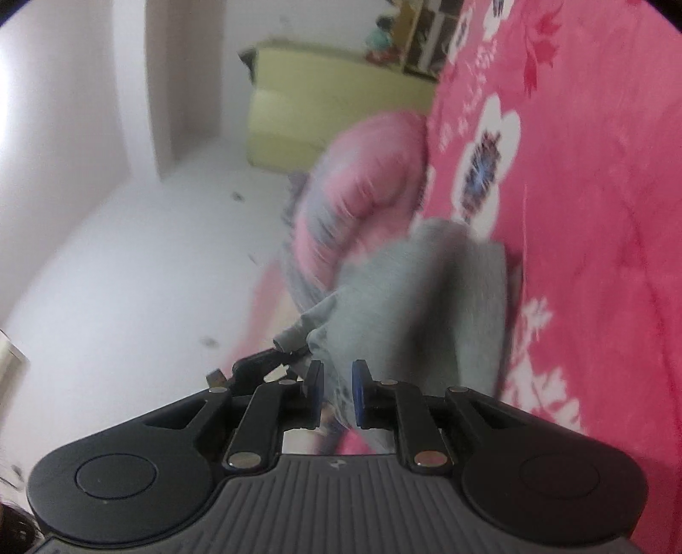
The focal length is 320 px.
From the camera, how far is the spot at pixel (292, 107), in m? 1.94m
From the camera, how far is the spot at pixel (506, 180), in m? 0.31m
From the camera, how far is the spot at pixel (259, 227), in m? 2.03m
